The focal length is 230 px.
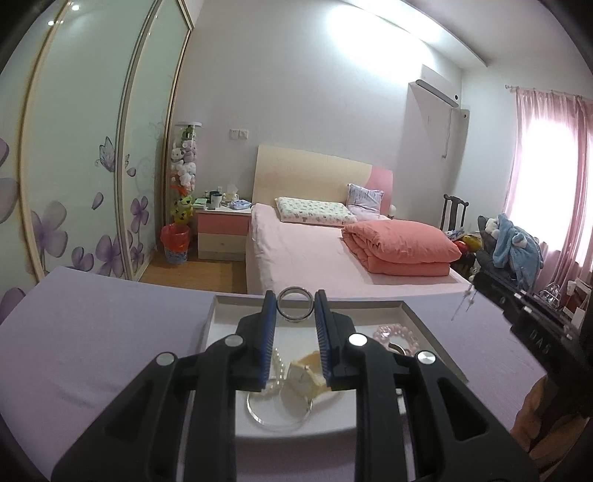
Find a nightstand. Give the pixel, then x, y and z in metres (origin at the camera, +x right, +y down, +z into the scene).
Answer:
(222, 233), at (-0.614, -0.078, 1.849)

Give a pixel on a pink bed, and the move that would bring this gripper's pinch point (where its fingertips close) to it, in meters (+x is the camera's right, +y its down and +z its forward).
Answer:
(333, 259), offset (0.222, 0.066, 1.173)

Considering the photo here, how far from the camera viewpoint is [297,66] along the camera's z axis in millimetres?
1729

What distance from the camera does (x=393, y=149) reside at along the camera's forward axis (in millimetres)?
2244

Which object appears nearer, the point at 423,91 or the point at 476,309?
the point at 476,309

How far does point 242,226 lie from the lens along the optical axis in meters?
1.857

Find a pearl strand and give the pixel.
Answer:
(277, 365)

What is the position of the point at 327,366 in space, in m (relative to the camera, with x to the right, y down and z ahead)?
(0.011, 0.044, 0.072)

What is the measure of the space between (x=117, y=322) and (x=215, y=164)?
1960 millimetres

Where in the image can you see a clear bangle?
[274,420]

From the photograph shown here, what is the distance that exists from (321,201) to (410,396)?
2215 millimetres

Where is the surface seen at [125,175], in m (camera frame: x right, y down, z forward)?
(-1.070, -0.422, 1.092)

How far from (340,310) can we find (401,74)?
111.59 inches

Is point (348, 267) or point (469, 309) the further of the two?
point (348, 267)

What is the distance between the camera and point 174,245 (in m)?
1.667

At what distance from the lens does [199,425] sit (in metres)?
0.040

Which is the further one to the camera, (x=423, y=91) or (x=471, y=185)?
(x=471, y=185)

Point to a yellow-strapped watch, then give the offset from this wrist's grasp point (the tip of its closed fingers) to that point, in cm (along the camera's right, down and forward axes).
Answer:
(305, 374), offset (1.1, 10.0, 7.4)

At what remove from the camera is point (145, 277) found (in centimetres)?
146.7

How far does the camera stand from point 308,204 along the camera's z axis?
79.44 inches

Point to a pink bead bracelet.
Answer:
(398, 333)

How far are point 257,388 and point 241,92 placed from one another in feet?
7.402

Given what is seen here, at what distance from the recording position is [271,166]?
2014mm
